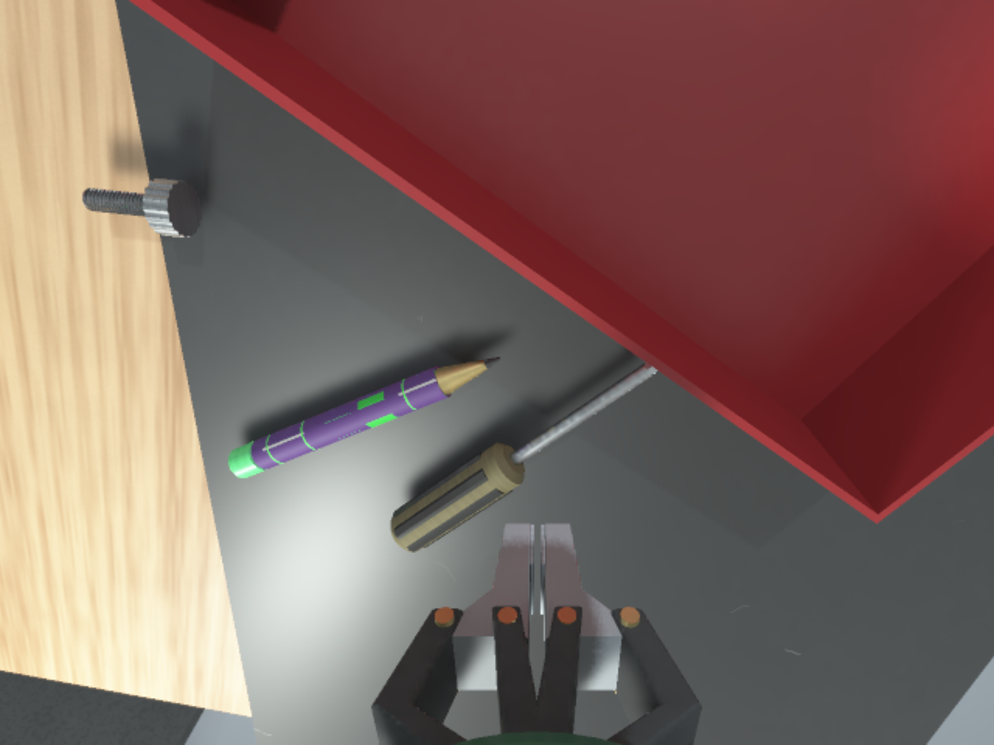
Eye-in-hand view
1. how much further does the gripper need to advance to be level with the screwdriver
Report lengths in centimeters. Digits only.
5.7
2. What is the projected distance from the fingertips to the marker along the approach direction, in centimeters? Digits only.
6.5
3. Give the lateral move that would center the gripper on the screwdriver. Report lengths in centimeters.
2.0 to the left
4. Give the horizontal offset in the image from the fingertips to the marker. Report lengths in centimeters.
7.5 to the left
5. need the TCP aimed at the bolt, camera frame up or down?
up
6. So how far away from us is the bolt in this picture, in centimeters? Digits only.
17.6
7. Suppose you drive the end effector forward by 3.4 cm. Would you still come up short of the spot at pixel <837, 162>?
yes
